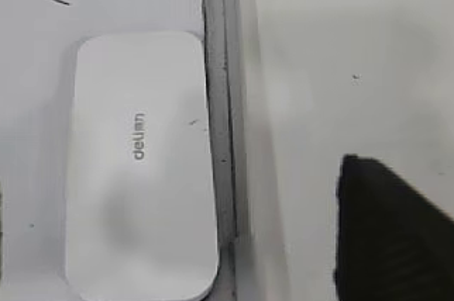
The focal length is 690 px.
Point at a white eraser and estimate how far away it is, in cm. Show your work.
Position in the image: (138, 169)
Edges: (66, 173), (210, 166)
Span in pixels = sqrt((210 - 66)**2 + (173 - 166)**2) = 144 px
Actual span ~ 5.8 cm
Distance = focal length * actual span / span in pixels = 690 * 5.8 / 144 = 27.8 cm
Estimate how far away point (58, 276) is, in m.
0.286
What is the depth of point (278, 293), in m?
0.290
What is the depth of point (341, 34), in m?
0.364
